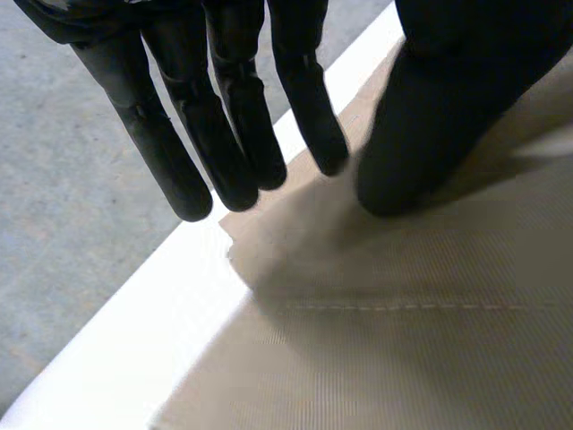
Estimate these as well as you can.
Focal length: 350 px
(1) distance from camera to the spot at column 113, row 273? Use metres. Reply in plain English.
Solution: 0.570 m or so.
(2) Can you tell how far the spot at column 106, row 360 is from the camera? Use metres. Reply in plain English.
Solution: 0.401 m.
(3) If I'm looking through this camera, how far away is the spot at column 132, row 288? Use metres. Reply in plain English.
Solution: Roughly 0.518 m.
